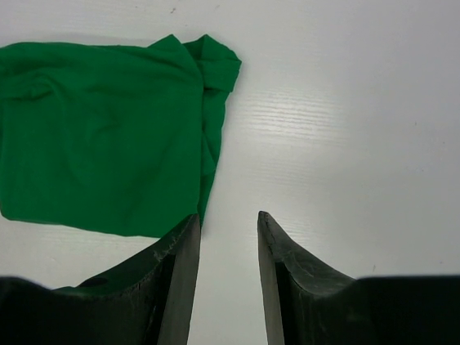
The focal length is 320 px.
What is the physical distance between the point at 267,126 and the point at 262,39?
0.09 meters

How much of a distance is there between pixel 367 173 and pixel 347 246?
88 millimetres

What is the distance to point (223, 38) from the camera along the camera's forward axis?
0.33 metres

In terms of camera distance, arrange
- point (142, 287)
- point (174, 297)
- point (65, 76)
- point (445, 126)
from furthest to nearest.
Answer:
point (445, 126) → point (65, 76) → point (174, 297) → point (142, 287)

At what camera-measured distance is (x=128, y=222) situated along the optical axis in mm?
335

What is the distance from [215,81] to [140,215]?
156 mm

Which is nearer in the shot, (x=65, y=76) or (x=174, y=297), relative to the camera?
(x=174, y=297)

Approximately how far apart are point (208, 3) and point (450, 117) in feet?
0.97

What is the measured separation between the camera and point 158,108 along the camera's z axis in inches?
12.36

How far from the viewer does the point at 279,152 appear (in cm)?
35.4

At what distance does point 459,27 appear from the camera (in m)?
0.34

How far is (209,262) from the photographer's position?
14.54 inches

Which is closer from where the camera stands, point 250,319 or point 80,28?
point 80,28

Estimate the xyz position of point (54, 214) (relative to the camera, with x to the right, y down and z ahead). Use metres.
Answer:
(-0.176, 0.042, 0.327)

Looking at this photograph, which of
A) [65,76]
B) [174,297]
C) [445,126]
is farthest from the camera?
[445,126]

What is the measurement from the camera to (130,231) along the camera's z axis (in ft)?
1.10

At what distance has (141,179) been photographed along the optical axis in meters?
0.33

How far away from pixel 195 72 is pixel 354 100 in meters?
0.17

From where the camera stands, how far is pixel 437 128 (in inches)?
14.05

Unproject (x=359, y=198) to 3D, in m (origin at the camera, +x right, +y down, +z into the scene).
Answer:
(0.149, 0.031, 0.365)

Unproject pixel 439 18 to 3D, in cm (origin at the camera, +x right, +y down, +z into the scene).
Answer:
(22.5, -16.5, 33.9)

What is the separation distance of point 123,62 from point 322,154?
8.77 inches

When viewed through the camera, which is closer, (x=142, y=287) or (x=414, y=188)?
(x=142, y=287)
